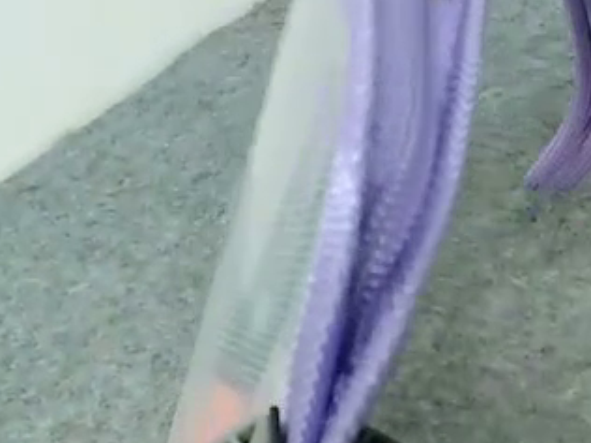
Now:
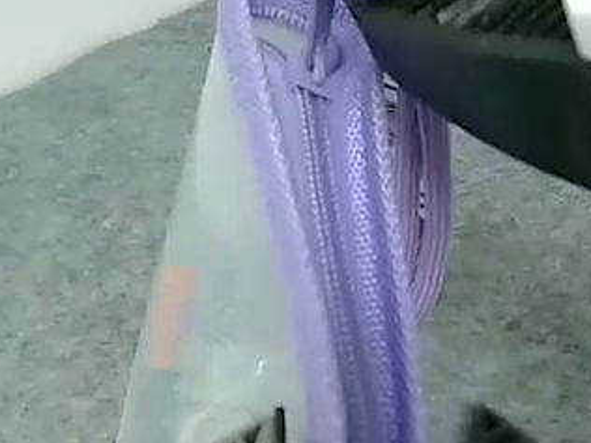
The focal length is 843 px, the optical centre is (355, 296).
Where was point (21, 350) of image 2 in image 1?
[152, 363]
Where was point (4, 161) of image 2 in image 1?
[117, 173]
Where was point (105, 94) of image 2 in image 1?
[208, 89]
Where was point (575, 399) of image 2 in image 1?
out of view
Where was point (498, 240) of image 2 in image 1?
out of view
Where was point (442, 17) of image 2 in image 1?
moved
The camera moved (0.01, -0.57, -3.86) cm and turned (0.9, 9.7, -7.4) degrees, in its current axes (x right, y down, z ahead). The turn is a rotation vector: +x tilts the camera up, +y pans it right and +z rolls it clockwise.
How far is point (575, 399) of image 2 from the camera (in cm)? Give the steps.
Same point in image 1: out of view, so can't triangulate
Depth: about 34.8 cm
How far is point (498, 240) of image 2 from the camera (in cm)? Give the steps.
Same point in image 1: out of view, so can't triangulate
Depth: about 41.0 cm
